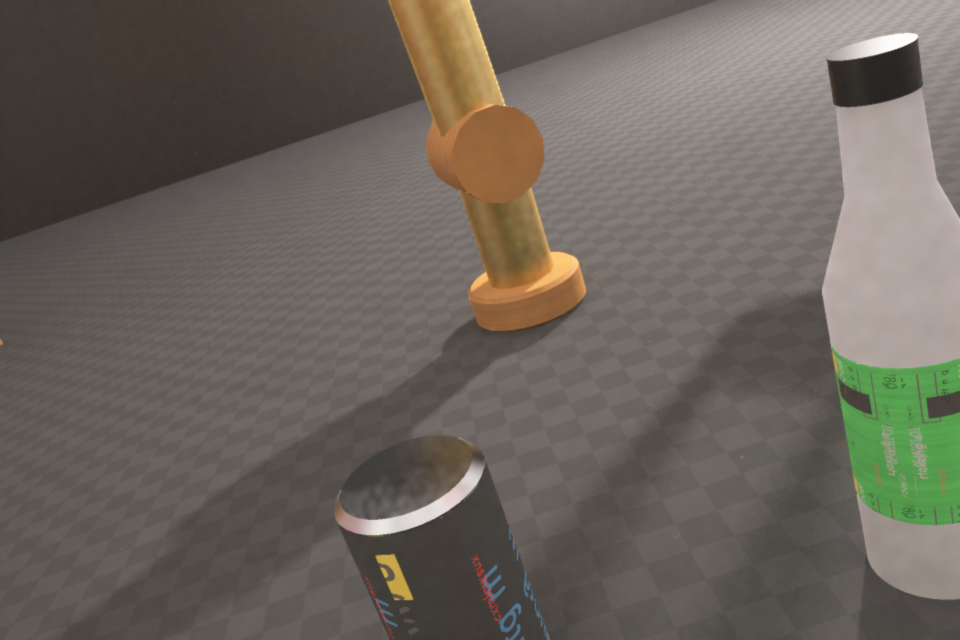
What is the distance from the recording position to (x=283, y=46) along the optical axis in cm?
250.9

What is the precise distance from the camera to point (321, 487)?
62.0 cm

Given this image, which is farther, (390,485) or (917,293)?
(390,485)

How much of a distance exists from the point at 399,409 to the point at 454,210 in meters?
0.591

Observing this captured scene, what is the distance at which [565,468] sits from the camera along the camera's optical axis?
0.546 meters

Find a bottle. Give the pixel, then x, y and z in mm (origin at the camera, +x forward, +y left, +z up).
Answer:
(896, 319), at (318, -155, 0)

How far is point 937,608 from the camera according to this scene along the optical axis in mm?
363

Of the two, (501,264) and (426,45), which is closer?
(426,45)

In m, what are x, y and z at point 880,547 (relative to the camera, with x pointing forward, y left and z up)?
(0.377, -0.177, -0.100)

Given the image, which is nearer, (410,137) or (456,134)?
(456,134)

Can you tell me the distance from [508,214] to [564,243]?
21.9cm

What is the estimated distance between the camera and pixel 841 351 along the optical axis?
34.6cm

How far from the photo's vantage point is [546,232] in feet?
3.312

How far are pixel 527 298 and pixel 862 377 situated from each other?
0.427 meters

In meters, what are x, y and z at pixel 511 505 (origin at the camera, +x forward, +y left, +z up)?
(0.527, -0.019, -0.114)

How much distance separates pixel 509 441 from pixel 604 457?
0.080 metres

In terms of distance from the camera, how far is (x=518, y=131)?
713 mm

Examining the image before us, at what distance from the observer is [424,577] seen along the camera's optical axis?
1.092ft
